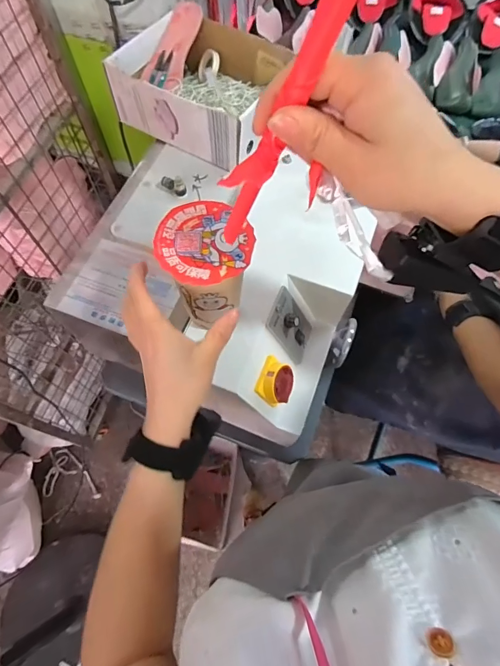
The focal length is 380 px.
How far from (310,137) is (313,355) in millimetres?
366

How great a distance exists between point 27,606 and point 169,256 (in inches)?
51.97

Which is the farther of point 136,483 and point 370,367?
point 370,367

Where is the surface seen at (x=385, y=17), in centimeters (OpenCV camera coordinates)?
(43.9, -102.2, 123.3)

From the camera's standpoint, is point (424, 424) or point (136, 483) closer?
point (136, 483)

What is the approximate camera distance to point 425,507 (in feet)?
0.87

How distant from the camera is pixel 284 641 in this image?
0.700 ft

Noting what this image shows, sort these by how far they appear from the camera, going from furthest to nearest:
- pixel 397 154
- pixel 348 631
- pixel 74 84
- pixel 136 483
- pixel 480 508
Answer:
pixel 74 84
pixel 136 483
pixel 480 508
pixel 348 631
pixel 397 154

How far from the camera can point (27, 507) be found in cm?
112.0

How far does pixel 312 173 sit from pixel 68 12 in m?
0.68

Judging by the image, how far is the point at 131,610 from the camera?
0.29 metres

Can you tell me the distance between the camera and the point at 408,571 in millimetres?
231

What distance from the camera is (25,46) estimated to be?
615mm

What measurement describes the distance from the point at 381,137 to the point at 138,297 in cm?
22.5

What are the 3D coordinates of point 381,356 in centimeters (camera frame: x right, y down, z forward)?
(26.9, 4.9, 77.9)

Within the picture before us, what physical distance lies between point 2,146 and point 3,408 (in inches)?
20.06

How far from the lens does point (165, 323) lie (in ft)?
1.05

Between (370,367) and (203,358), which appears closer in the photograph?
(203,358)

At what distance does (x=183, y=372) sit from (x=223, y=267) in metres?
0.10

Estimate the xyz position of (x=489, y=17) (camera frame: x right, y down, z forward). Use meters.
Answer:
(0.778, -1.022, 1.234)

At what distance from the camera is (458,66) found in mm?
1102

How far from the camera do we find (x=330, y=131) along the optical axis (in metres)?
0.20

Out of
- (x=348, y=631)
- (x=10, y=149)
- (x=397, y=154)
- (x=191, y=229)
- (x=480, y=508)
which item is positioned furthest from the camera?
(x=10, y=149)
